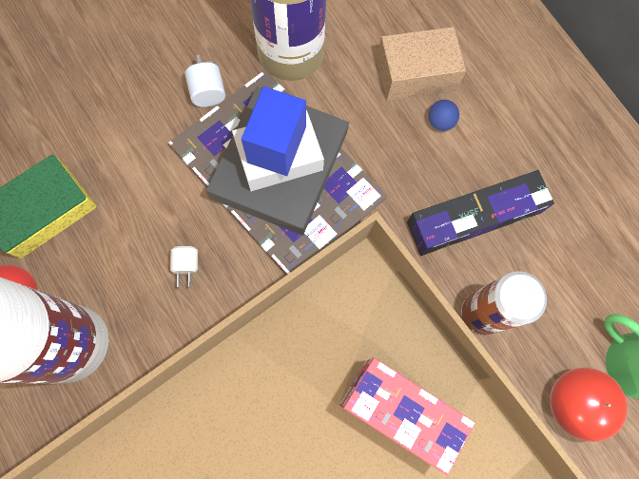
**Question:** Please tell me the depth of the box @ (x=479, y=212) as seen from the camera.
Options: 1010 mm | 1537 mm | 664 mm | 2339 mm
**Answer:** 664 mm

**Question:** Could you work out the distance between the charger @ (x=183, y=261) and the sponge @ (x=33, y=207)?
Options: 179 mm | 39 mm | 385 mm | 83 mm
**Answer:** 179 mm

**Question:** what depth is the sponge @ (x=33, y=207) at
Options: 657 mm | 1333 mm | 324 mm | 2704 mm
**Answer:** 657 mm

**Question:** Give the depth of pixel (x=242, y=414) relative to the camera.
Options: 639 mm | 393 mm | 1040 mm
**Answer:** 639 mm

